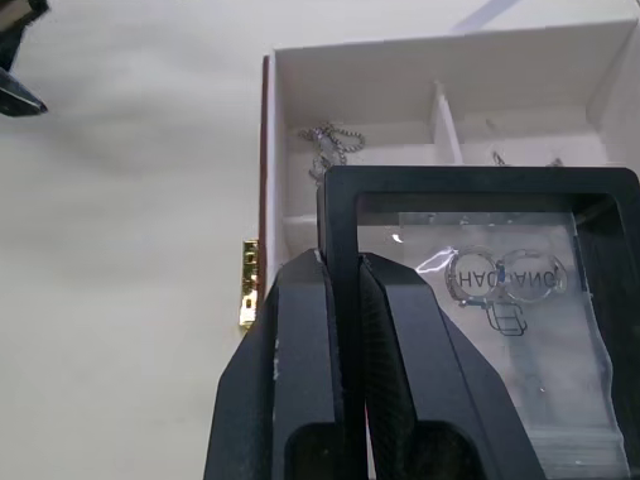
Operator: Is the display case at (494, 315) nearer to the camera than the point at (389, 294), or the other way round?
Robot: the point at (389, 294)
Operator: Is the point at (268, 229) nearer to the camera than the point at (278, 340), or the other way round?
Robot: the point at (278, 340)
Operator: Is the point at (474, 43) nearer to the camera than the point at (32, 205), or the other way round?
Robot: the point at (474, 43)
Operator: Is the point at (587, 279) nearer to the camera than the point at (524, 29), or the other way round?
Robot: the point at (587, 279)
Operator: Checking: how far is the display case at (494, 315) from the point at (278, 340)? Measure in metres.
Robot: 0.062 m
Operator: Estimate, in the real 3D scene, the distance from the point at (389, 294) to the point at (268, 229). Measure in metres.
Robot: 0.101 m
